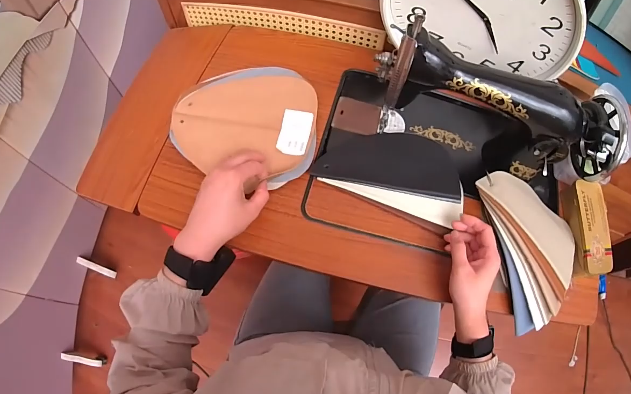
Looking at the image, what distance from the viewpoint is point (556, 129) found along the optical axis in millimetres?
345

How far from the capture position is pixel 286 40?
569 millimetres

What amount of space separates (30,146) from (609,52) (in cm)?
154.3

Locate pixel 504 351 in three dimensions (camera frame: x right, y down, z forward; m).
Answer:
(0.763, 0.623, 1.075)

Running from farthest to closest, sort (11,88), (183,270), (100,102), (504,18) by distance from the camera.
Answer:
(100,102), (11,88), (504,18), (183,270)

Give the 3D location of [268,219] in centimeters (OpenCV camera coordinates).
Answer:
(-6.5, 3.1, 45.4)

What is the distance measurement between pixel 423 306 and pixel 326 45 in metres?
0.538

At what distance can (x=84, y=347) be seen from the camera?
0.966 m

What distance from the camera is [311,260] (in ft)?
1.426

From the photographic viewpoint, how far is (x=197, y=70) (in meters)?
0.548

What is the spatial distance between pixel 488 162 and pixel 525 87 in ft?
0.544

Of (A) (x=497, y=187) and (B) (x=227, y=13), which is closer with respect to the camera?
(A) (x=497, y=187)

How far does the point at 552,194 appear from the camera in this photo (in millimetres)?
485

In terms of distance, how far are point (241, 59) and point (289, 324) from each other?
504 millimetres

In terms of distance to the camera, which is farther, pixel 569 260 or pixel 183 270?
pixel 569 260

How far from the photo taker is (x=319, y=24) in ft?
1.829

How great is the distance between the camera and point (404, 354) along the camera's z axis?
1.806ft

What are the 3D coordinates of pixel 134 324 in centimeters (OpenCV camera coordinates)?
(-20.4, 14.6, 31.5)

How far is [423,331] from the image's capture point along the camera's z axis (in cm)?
58.6

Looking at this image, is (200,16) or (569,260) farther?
(200,16)

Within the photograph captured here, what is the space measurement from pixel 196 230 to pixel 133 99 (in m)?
0.368

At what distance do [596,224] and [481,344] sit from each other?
29.4 cm

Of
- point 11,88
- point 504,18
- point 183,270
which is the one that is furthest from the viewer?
point 11,88
